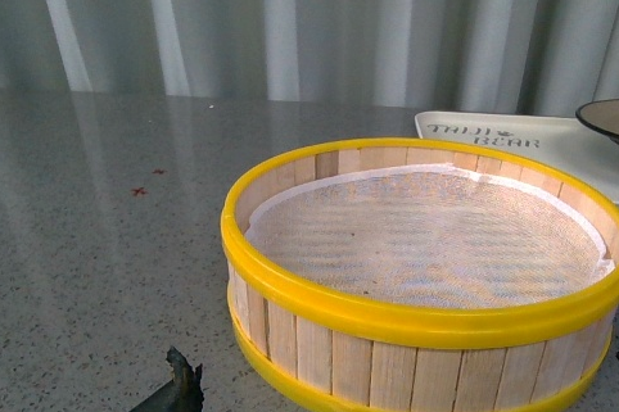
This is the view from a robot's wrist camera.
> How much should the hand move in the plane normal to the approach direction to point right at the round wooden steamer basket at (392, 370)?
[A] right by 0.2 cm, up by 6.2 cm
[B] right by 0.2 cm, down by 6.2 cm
[B]
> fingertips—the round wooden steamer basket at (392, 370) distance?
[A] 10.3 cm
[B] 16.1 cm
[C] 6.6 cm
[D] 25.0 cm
[A]
